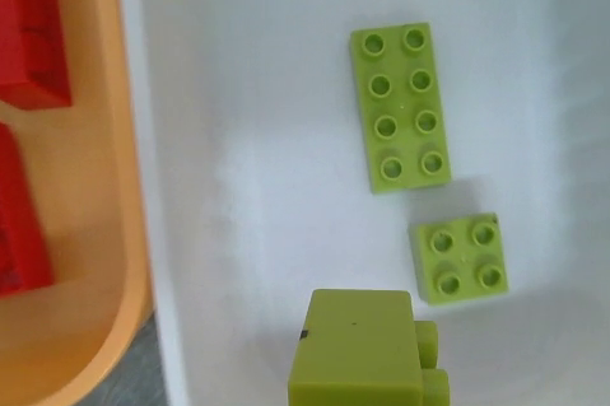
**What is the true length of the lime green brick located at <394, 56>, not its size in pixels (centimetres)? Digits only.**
6.2

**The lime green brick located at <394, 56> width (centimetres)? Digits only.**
3.1

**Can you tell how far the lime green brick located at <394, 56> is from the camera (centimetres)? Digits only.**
19.4

